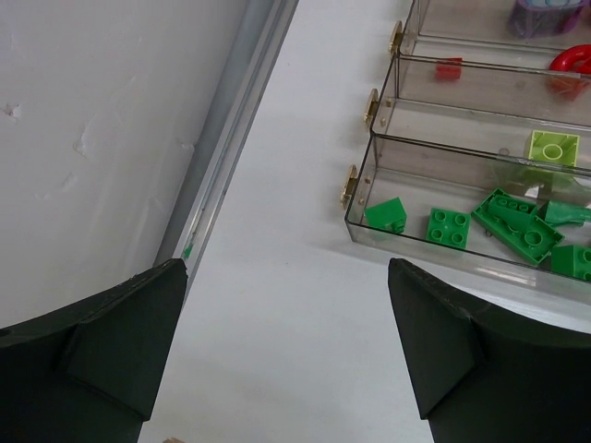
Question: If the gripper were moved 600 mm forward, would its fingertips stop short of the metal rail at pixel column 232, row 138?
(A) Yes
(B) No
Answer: B

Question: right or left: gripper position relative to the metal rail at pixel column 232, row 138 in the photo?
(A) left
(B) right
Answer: B

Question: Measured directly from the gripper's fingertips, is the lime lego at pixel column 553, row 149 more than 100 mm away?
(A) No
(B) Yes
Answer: B

